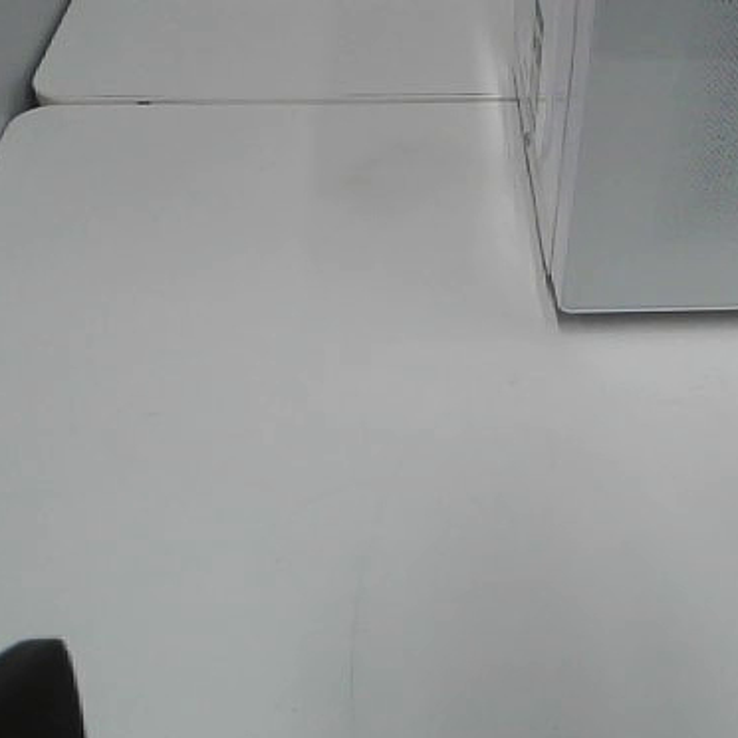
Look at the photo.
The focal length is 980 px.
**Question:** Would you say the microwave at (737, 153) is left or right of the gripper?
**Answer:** right

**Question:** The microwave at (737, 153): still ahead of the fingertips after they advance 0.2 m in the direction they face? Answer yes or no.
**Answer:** yes

